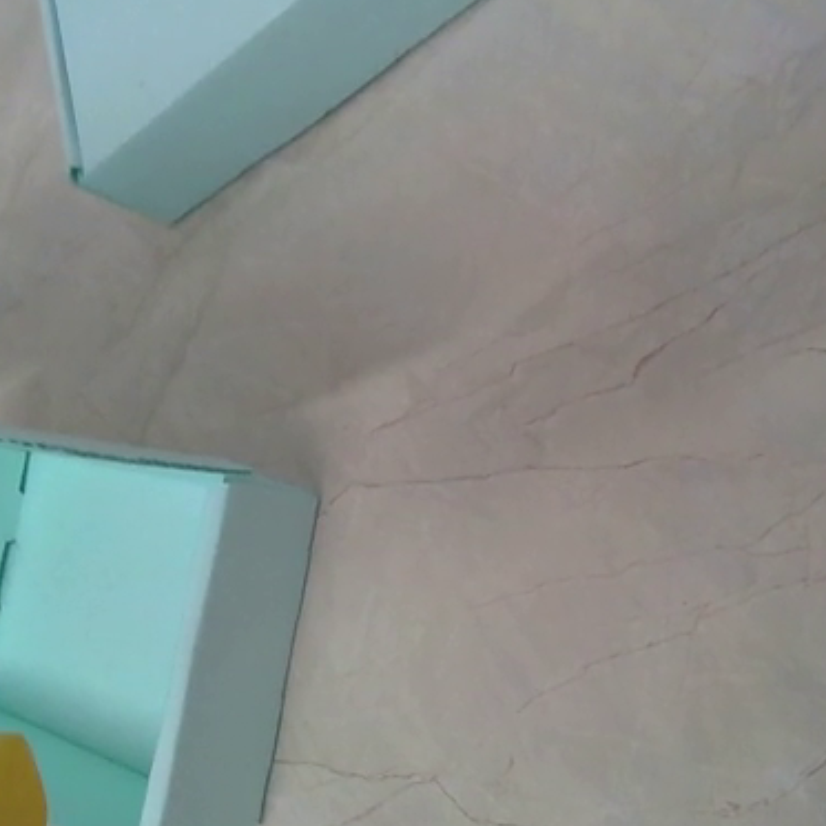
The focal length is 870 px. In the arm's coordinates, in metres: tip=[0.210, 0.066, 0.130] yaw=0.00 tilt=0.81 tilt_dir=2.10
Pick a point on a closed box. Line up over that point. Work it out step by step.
Closed box: at (246, 34)
Spot straight below the gripper: (727, 698)
Offset right in the image ≈ -0.114 m
Offset up in the image ≈ 0.188 m
Image right, in the arm's axes = (cos(yaw), sin(yaw)) = (cos(0.00), sin(0.00)) = (1.000, 0.000)
Image up, in the arm's axes = (-sin(yaw), cos(yaw)) = (0.000, 1.000)
Move = offset right · image right + offset up · image up = -0.114 · (1.000, 0.000) + 0.188 · (0.000, 1.000) = (-0.114, 0.188) m
Goal = tip + move = (0.210, 0.066) + (-0.114, 0.188) = (0.096, 0.254) m
Distance to move = √((-0.114)² + 0.188²) = 0.220 m
Lined up already (within 0.02 m)? 0.220 ≥ 0.02, so no
